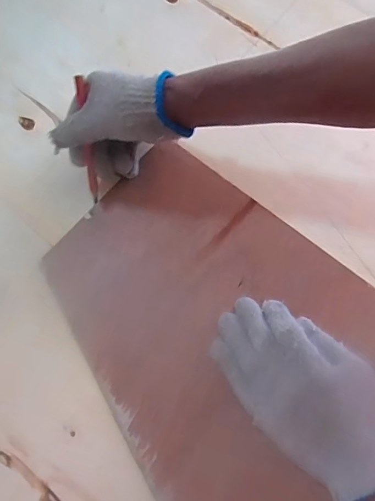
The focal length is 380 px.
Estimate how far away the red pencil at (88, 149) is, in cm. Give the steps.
Edges: (82, 75), (94, 203)
Actual size parallel to the image plane: about 13.6 cm
Apparent size = sqrt((94 - 82)^2 + (203 - 75)^2) = 129 px
Distance from the camera = focal length * actual size / apparent size = 380 * 13.6 / 129 = 40.1 cm
